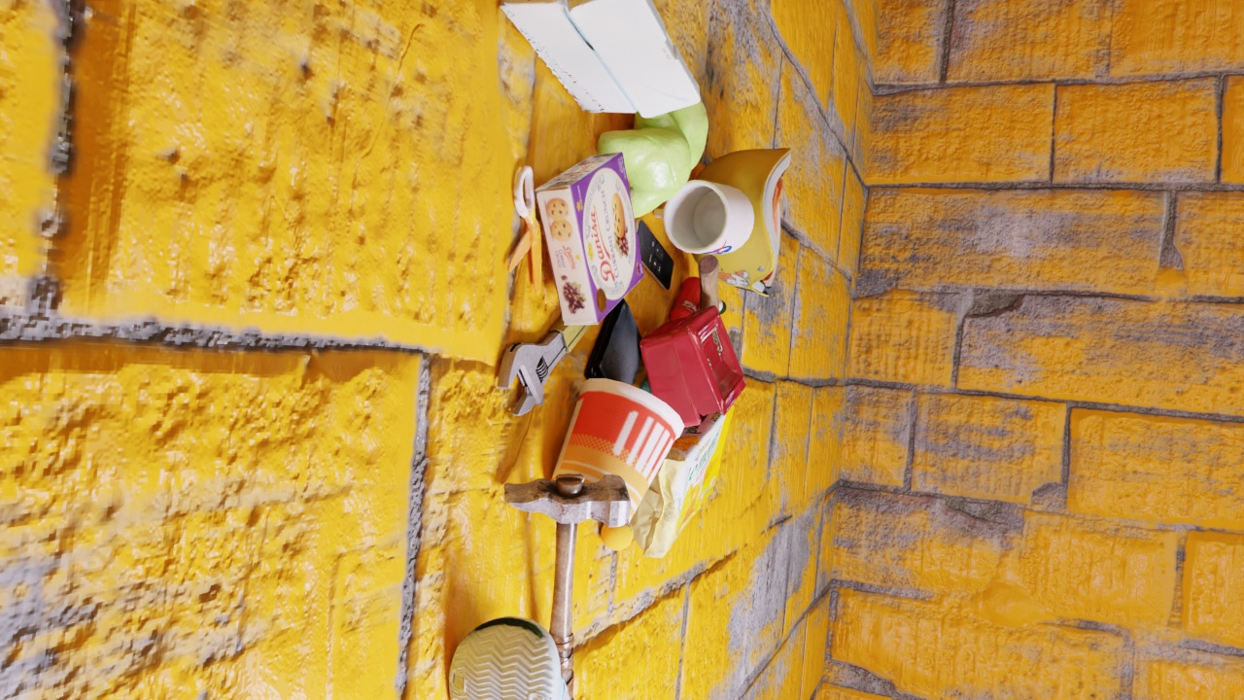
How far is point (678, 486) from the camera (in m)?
1.20
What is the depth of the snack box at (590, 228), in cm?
92.9
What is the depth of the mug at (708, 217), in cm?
116.4
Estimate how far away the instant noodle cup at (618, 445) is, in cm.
96.9
